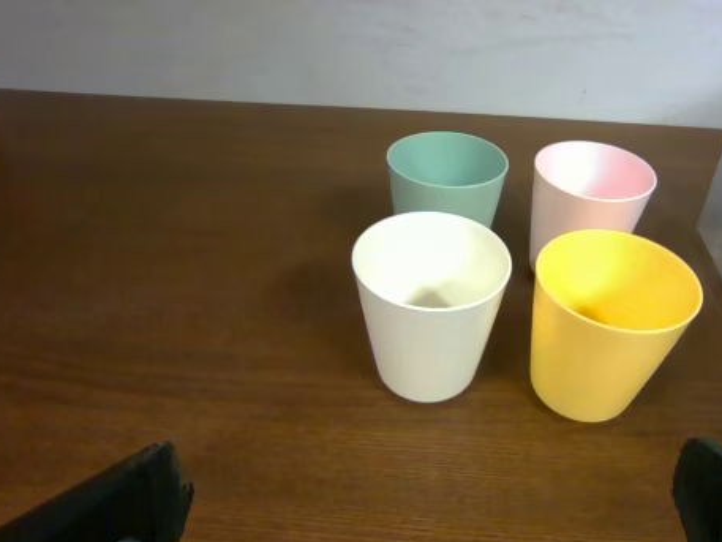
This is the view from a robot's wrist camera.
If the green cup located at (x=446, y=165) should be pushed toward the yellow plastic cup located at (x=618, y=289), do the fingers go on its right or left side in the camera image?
left
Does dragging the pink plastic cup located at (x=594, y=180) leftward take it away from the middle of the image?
no
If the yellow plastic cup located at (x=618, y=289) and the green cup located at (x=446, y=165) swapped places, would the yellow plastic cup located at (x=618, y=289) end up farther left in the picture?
yes
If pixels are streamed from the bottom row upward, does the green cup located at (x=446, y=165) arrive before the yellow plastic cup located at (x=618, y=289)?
no
